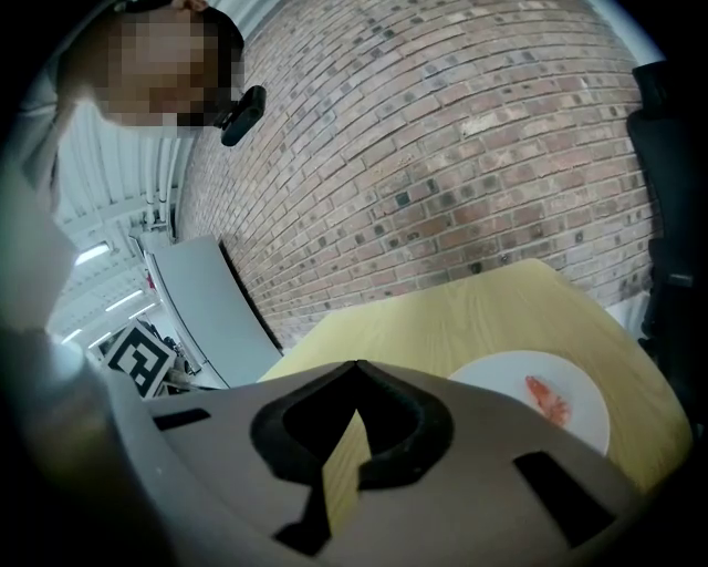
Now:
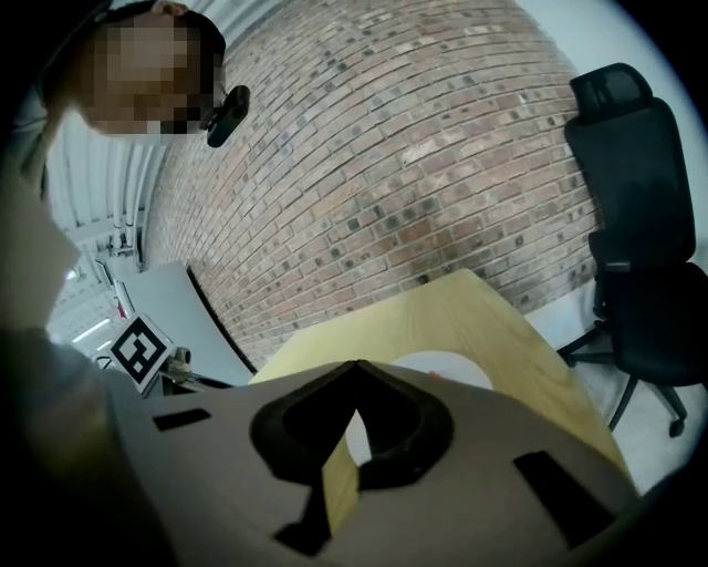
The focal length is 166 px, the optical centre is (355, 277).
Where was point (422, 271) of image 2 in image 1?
[475, 259]
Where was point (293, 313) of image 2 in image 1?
[326, 293]
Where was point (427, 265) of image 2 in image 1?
[482, 252]
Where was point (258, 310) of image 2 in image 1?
[289, 287]
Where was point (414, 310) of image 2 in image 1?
[480, 299]
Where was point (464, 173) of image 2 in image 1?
[527, 153]
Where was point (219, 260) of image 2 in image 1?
[252, 234]
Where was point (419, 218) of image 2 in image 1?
[478, 197]
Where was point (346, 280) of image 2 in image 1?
[388, 262]
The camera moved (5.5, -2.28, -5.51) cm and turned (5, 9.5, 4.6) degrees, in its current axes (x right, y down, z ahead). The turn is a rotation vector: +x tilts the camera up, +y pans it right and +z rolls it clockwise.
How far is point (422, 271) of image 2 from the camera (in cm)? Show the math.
In image 1: (475, 259)
Lens distortion: too large to triangulate
Estimated depth ≈ 59.0 cm
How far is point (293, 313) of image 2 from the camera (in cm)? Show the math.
In image 1: (326, 293)
Lens distortion: small
Without the rotation = (326, 293) rotated by (-5, -9.5, -4.6) degrees = (298, 312)
Disparity in x = 298 − 293 = 5 px, too small to triangulate
Estimated depth ≈ 84.7 cm
